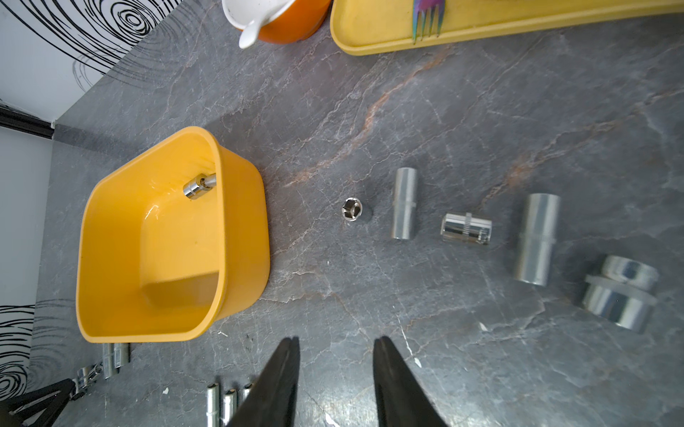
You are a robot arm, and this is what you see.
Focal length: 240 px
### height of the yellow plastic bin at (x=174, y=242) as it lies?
The yellow plastic bin at (x=174, y=242) stands 66 millimeters high.

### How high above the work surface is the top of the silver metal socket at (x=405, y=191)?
The top of the silver metal socket at (x=405, y=191) is 15 millimeters above the work surface.

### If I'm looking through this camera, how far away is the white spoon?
Seen from the camera, the white spoon lies at a depth of 174 millimeters.

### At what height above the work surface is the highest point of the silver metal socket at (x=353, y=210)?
Measured up from the work surface, the highest point of the silver metal socket at (x=353, y=210) is at 24 millimeters.

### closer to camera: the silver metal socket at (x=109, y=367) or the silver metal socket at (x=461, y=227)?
Comparing how far the silver metal socket at (x=109, y=367) and the silver metal socket at (x=461, y=227) are from the camera, the nearer is the silver metal socket at (x=461, y=227).

